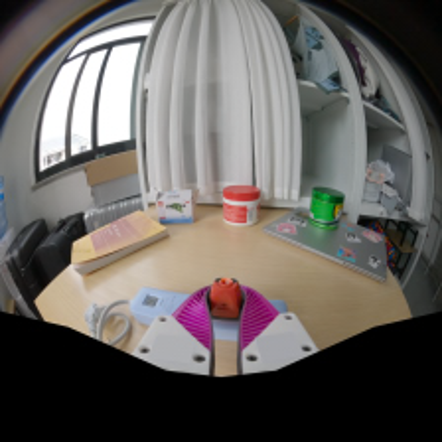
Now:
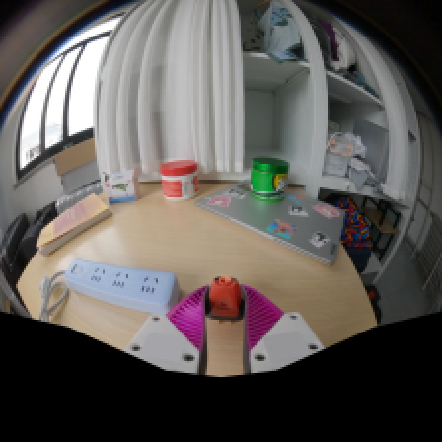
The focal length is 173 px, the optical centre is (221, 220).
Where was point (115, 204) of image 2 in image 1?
[168, 225]
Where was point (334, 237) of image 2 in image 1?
[383, 259]
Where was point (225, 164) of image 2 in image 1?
[284, 192]
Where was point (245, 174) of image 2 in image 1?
[299, 202]
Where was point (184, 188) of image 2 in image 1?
[249, 214]
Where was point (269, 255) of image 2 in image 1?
[341, 278]
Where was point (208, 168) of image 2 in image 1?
[268, 195]
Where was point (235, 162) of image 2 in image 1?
[292, 190]
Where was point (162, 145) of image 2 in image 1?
[218, 167]
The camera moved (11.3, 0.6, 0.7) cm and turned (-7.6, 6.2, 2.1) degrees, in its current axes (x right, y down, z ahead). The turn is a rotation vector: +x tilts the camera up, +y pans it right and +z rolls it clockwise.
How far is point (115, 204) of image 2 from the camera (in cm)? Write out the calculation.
In image 1: (168, 225)
Lens distortion: too large to triangulate
Depth by eye ≈ 43.8 cm
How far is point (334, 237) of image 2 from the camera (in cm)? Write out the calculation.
In image 1: (383, 259)
Lens distortion: too large to triangulate
Depth by eye ≈ 26.5 cm
